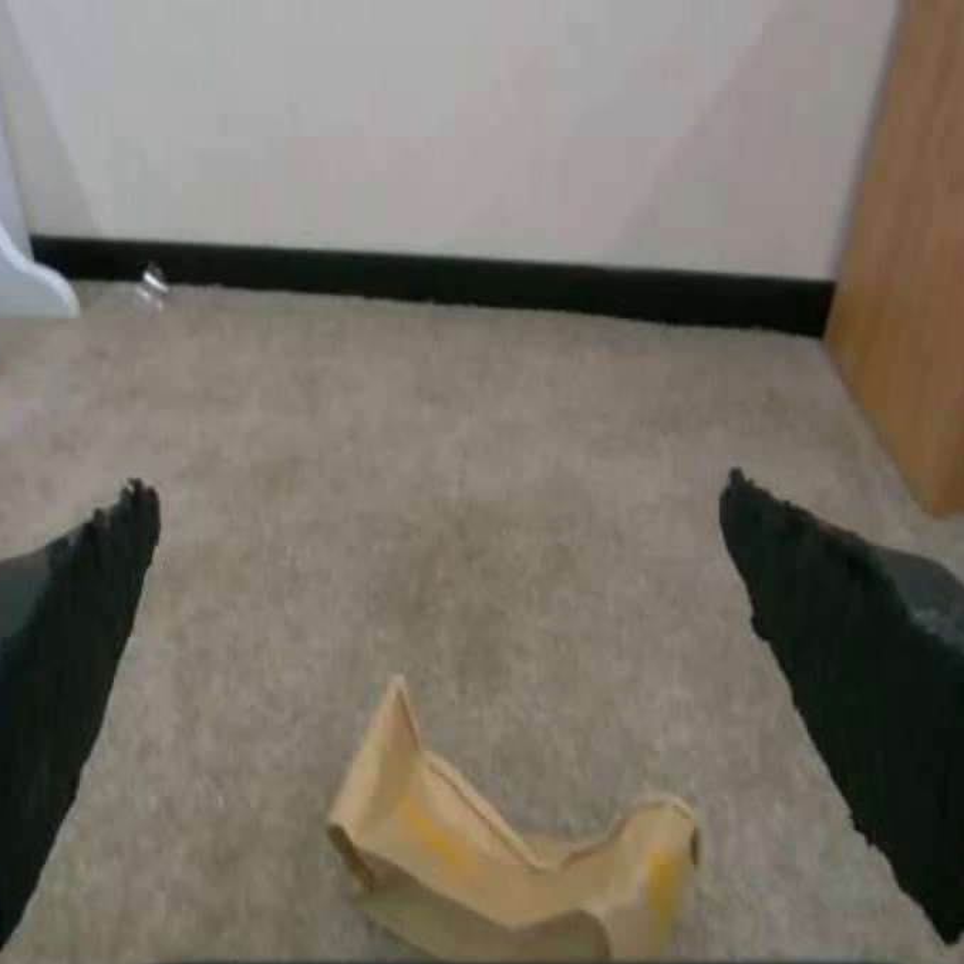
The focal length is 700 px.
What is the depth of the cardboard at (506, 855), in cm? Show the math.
Real size ≈ 15.0 cm
Edges: (341, 784), (671, 927)
Apparent size = √((671 − 341)² + (927 − 784)²) = 360 px
Distance = focal length × real size / apparent size = 700 × 15.0 / 360 = 29.2 cm
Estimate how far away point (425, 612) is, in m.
0.534
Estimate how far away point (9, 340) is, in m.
0.918
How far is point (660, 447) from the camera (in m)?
0.693
